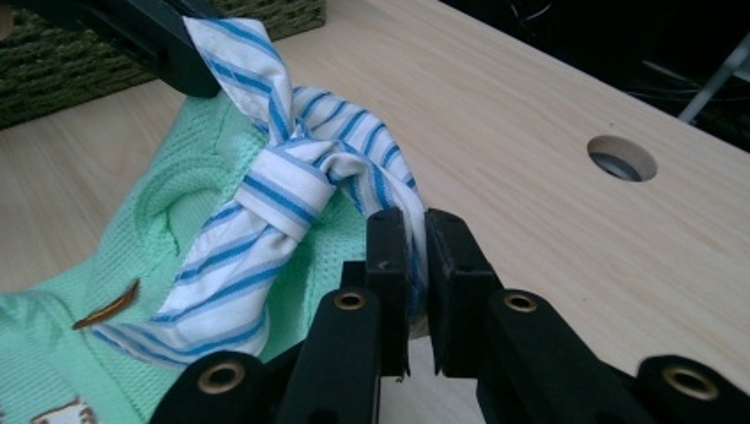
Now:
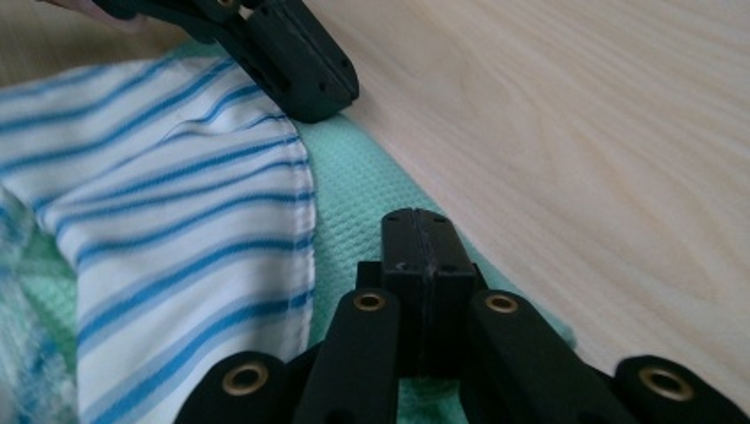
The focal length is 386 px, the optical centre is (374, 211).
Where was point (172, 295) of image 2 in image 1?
out of view
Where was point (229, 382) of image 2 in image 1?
on the gripper
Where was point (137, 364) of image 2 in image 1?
out of view
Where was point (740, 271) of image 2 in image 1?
out of view
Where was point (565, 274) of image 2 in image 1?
out of view
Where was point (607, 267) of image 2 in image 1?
out of view
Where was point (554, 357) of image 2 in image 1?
on the gripper
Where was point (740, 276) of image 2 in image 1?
out of view
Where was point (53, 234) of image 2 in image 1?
out of view
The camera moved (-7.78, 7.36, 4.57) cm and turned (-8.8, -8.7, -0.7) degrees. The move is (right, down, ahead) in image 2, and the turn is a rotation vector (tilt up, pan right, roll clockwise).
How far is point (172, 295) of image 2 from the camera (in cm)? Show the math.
Match in image 1: out of view, so can't triangulate
Estimated depth ≈ 8.5 cm
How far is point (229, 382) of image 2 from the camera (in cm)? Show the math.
Match in image 1: it moves with the camera, so can't triangulate
Estimated depth ≈ 5.5 cm
